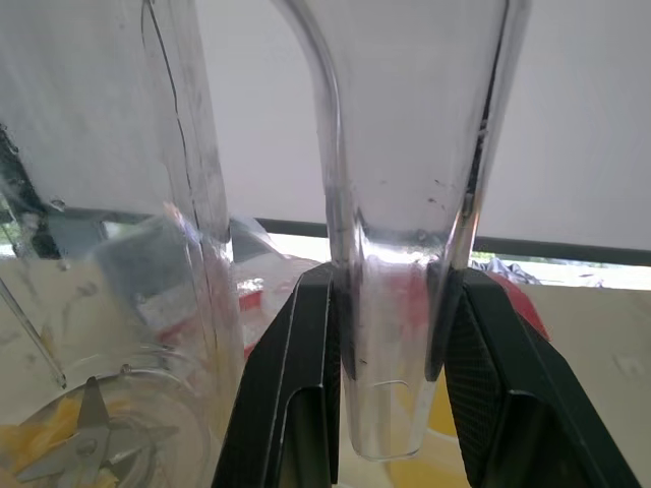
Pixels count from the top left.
Can you tell how far the spot at (328, 464) is from the camera? Round it. Reply in plain English.
The range from the camera to the spot at (328, 464) is 0.07 m.
how far away is the spot at (616, 452) from the camera in this shot
Round it. Reply in plain English.
From where the picture was taken, the spot at (616, 452) is about 0.06 m away.
Could you estimate how far the spot at (315, 270) is from the camera? Round it. Reply in plain English.
The depth of the spot at (315, 270) is 0.08 m.
